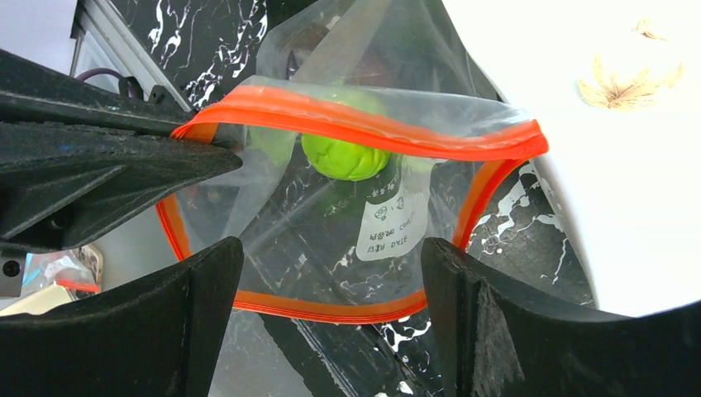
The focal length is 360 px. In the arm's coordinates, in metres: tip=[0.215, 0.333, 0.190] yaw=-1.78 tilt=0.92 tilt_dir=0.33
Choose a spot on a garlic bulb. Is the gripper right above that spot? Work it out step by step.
Garlic bulb: at (636, 64)
Spot straight below the gripper: (453, 200)
Offset right in the picture ~ 0.108 m
Offset up in the picture ~ 0.085 m
Picture right, in the arm's axes = (cos(yaw), sin(yaw)) = (cos(-1.78), sin(-1.78)) = (-0.208, -0.978)
Picture up, in the arm's axes = (-sin(yaw), cos(yaw)) = (0.978, -0.208)
Move = offset right * picture right + offset up * picture up = 0.108 * (-0.208, -0.978) + 0.085 * (0.978, -0.208) = (0.061, -0.123) m
Goal = tip + move = (0.215, 0.333) + (0.061, -0.123) = (0.276, 0.210) m
Length of the move = sqrt(0.061**2 + (-0.123)**2) = 0.137 m
Lined up (within 0.02 m)? 0.137 >= 0.02, so no
